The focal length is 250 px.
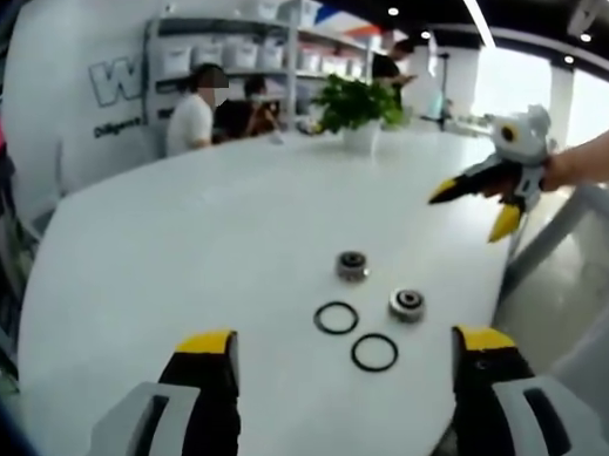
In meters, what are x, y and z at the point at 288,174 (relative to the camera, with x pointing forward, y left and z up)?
(0.691, 0.048, 0.151)

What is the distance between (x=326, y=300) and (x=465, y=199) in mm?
457

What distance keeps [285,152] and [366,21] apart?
159.87 inches

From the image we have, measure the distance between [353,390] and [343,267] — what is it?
0.501 ft

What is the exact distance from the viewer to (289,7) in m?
1.935

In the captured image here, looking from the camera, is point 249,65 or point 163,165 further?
point 249,65

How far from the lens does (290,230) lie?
16.70 inches

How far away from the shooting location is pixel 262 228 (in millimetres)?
434

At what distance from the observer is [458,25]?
9.432 ft

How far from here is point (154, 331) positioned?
23.7 cm

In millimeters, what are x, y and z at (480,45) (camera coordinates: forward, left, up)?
(3086, -3443, 3776)

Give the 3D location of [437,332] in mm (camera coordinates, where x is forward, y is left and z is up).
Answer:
(223, -137, -115)

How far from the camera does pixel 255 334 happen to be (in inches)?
9.55

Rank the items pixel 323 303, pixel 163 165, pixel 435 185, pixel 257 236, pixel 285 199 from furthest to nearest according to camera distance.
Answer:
pixel 163 165 > pixel 435 185 > pixel 285 199 > pixel 257 236 > pixel 323 303

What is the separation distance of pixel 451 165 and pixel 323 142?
0.568m

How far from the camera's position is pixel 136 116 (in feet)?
6.190

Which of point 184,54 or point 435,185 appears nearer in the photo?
point 435,185

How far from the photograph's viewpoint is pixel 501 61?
114.52 inches

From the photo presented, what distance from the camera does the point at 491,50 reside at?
9.761 feet

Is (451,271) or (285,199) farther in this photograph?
(285,199)

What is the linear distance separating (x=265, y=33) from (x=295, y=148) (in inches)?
88.73

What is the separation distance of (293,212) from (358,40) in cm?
384.1

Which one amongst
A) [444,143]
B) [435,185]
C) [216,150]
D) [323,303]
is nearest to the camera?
[323,303]
